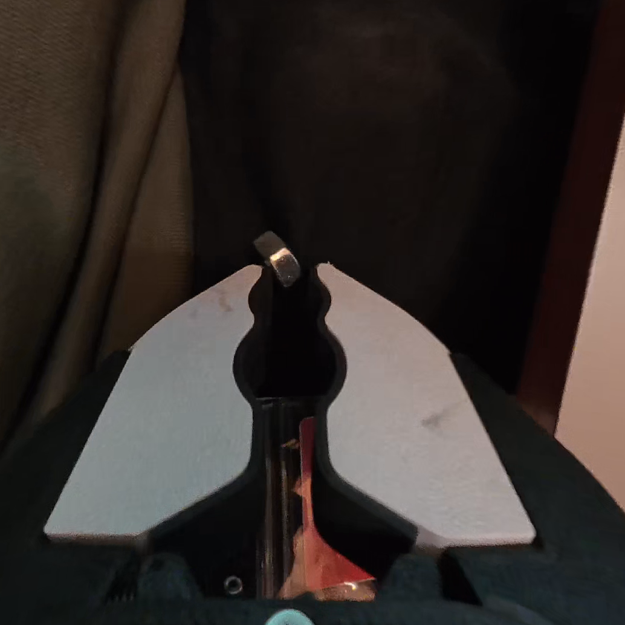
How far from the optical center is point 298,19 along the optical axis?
13.8 centimetres

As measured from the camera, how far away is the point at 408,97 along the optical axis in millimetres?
139

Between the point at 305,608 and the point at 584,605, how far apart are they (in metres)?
0.033

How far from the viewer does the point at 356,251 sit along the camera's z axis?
5.63 inches

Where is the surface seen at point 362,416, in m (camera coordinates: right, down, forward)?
(0.008, 0.017, 0.083)

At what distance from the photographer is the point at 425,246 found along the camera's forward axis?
146 millimetres

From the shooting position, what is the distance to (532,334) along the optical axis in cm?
14.1

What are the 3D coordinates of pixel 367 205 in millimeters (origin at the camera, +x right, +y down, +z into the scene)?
(15, -31, 142)

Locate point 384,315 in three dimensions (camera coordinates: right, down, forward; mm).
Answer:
(15, 0, 107)

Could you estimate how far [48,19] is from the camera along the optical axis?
0.103 meters

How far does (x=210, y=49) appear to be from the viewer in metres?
0.139

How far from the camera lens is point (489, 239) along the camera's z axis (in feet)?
0.484

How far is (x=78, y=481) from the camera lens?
0.069 meters
